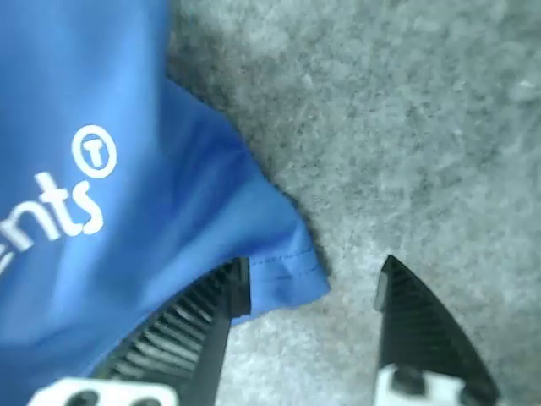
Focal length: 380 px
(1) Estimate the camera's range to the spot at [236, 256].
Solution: Approx. 0.128 m
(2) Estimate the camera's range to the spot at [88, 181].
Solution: Approx. 0.096 m
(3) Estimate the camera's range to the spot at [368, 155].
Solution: Approx. 0.125 m
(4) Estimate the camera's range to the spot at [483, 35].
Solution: Approx. 0.111 m
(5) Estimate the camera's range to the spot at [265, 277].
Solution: Approx. 0.133 m
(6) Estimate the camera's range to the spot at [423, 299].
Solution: Approx. 0.103 m
